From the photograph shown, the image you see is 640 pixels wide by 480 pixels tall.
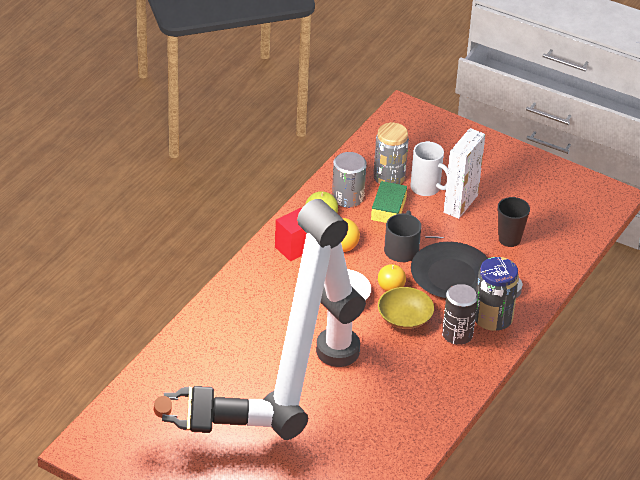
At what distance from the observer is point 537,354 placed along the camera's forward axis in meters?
5.32

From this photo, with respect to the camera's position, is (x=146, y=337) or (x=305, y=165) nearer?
(x=146, y=337)

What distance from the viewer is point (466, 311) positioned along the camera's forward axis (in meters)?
4.25

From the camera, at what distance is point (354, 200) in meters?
4.61

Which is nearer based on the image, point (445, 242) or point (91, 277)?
point (445, 242)

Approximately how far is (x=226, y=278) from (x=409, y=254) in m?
0.41

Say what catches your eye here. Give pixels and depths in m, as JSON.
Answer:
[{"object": "can", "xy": [349, 179], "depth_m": 4.564}, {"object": "mug", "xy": [402, 237], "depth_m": 4.450}]

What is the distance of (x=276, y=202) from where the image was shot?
18.766 ft

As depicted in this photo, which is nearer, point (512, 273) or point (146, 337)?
point (512, 273)

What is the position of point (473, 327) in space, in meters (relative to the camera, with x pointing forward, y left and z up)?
(4.306, -0.324, -0.184)

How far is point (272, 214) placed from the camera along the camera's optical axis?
5.68m

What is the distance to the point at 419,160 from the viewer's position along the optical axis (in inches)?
181.29

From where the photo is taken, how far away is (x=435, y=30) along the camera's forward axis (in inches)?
249.60

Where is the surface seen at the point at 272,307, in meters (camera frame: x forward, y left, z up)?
(4.381, 0.102, -0.145)

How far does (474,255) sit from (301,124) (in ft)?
4.92

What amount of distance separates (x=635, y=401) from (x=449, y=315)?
111.1cm

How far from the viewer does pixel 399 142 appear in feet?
15.08

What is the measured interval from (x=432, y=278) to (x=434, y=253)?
0.07m
